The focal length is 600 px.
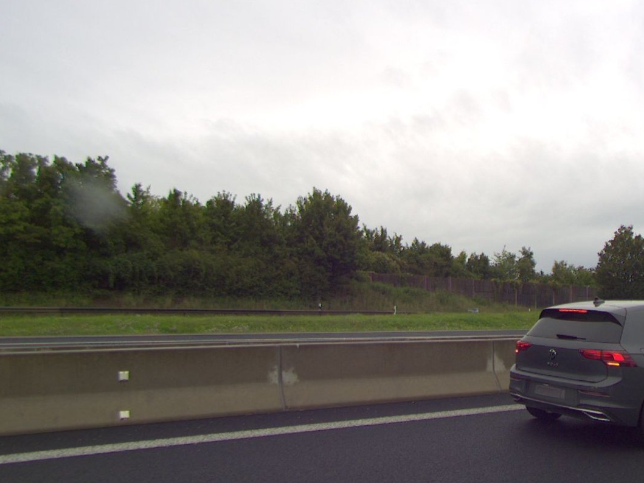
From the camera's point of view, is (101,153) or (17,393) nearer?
(17,393)

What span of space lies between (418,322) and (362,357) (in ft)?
66.8

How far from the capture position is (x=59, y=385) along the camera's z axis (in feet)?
21.6

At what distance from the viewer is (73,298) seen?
4374cm

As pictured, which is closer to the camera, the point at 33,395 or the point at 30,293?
the point at 33,395

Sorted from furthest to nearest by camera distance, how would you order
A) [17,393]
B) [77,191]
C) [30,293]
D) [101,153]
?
[101,153] > [77,191] > [30,293] > [17,393]

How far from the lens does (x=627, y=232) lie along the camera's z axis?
5215cm

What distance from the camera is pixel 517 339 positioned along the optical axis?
5.78 meters

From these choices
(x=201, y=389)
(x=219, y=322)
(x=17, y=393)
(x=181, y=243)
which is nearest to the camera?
(x=17, y=393)

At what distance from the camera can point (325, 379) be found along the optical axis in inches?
307

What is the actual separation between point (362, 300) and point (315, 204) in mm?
10174

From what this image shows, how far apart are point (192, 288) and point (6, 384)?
44.4m

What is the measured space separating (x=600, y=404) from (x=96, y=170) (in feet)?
164

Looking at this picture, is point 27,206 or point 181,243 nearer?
point 27,206

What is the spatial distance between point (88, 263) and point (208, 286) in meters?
9.43

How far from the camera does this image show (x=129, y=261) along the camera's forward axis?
46.9 metres

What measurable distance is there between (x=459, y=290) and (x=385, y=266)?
35.3ft

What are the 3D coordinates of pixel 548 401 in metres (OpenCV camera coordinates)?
(2.10, 1.42, 5.28)

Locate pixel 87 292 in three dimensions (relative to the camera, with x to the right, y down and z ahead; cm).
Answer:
(-1666, 366, 4502)

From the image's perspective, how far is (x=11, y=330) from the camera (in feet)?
68.8

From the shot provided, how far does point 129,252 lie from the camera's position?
1878 inches

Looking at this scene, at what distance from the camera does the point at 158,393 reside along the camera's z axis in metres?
6.95

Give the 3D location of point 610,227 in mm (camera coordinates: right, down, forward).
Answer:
(27693, -1309, 55131)
